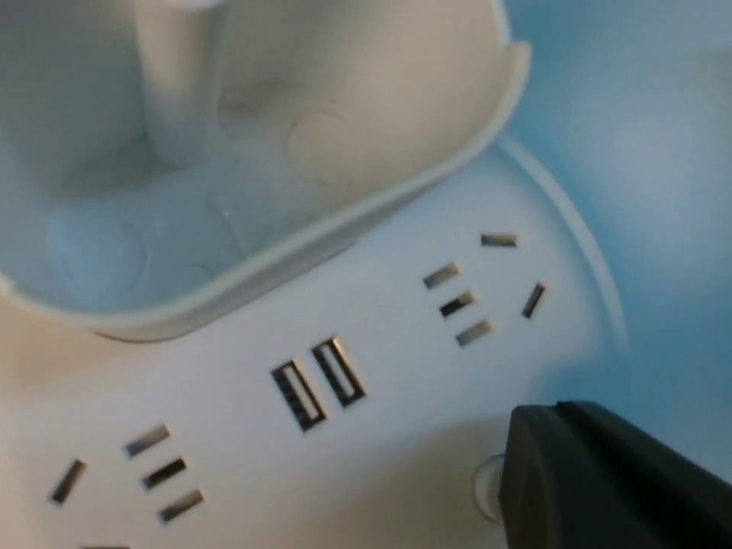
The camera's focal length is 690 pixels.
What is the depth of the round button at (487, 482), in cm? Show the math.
Actual size ≈ 1.1 cm
Edge pixels: (486, 519), (488, 457)
Size in the image = √((488 − 486)² + (519 − 457)²) = 62 px
Distance from the camera = focal length × actual size ÷ size in the image = 690 × 1.1 ÷ 62 = 12.2 cm
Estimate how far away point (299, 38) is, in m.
0.126
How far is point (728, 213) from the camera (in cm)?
17.2
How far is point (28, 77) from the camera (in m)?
0.093
